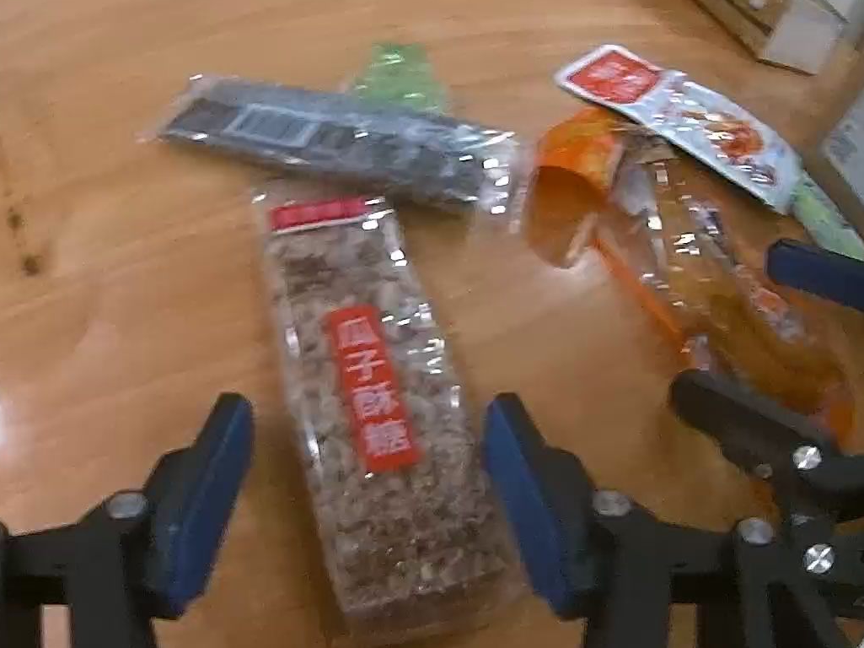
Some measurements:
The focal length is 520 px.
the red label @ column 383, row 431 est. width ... 1.3cm
